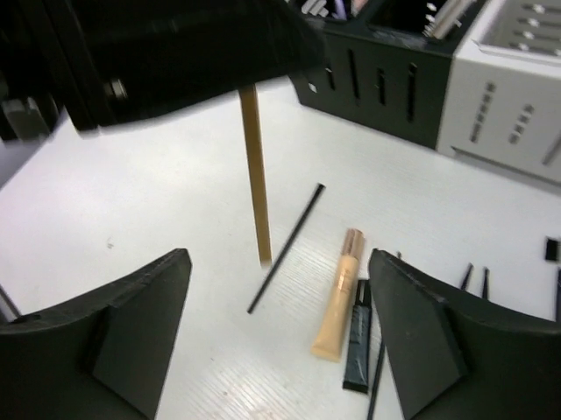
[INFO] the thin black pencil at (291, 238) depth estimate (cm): 37.7
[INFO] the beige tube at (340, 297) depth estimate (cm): 32.0
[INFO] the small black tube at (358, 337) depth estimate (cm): 30.0
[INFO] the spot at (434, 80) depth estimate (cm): 29.6
